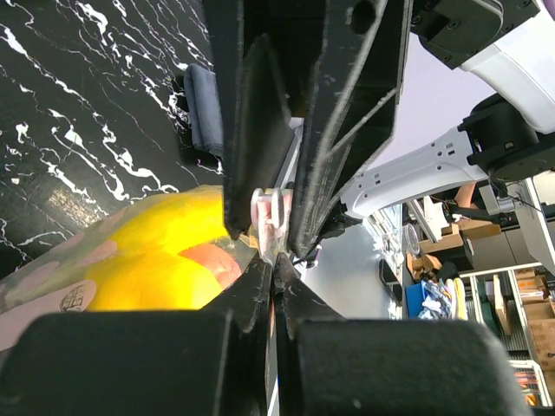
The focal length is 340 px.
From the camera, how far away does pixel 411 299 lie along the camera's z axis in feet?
10.79

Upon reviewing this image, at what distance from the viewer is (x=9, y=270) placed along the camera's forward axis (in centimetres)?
29.4

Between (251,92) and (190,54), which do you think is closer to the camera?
(251,92)

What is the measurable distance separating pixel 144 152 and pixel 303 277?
14.27 inches

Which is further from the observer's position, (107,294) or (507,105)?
(507,105)

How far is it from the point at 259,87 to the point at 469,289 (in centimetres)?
452.8

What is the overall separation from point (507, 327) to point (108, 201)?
4215 millimetres

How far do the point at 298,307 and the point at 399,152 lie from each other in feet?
2.63

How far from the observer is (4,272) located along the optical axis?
0.956 feet

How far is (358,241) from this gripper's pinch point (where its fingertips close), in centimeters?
77.7

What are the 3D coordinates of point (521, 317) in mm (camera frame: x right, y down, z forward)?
(2416, 1059, 3325)

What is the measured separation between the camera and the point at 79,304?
17.2 centimetres

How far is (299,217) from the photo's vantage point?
0.387 feet

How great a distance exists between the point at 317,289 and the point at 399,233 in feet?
1.92

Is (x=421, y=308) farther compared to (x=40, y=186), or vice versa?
(x=421, y=308)

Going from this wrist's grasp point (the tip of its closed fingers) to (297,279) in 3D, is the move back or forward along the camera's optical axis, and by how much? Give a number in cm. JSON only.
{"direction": "back", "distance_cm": 3.8}

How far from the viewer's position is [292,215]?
0.12m

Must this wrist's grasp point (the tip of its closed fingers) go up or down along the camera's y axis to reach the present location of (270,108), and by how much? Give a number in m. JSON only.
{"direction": "up", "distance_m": 0.061}

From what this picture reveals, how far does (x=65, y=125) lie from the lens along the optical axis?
1.213 ft

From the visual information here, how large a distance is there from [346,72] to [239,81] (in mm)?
37

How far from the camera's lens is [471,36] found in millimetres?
205

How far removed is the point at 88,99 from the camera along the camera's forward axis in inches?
15.79

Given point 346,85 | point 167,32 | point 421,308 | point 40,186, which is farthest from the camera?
point 421,308

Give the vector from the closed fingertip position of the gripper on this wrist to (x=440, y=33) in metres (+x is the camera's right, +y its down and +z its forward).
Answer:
(0.101, -0.128, 0.055)

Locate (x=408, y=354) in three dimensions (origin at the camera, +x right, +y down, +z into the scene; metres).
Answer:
(0.013, 0.014, 0.033)

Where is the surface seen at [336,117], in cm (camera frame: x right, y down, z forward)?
(1.9, -3.1, 11.0)

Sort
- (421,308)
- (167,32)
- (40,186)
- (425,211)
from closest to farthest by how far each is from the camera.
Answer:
(40,186) → (167,32) → (425,211) → (421,308)
